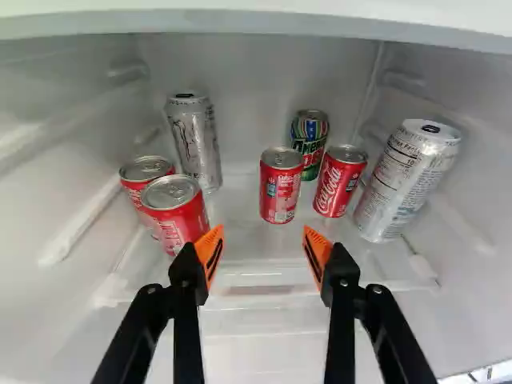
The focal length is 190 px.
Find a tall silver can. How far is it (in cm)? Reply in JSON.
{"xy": [189, 110], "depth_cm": 25.1}
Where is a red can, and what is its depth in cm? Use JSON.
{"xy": [344, 163], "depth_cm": 24.6}
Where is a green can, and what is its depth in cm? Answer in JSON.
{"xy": [310, 124], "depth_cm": 30.8}
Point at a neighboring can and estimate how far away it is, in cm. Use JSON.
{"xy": [420, 152], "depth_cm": 18.4}
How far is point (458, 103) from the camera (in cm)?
19.6
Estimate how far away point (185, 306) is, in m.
0.106
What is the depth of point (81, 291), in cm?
18.5
